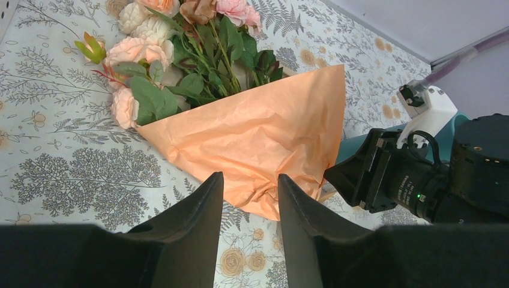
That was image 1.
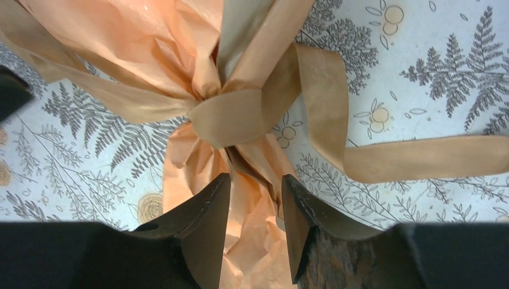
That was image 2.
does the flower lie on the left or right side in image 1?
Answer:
left
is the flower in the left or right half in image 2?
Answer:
left
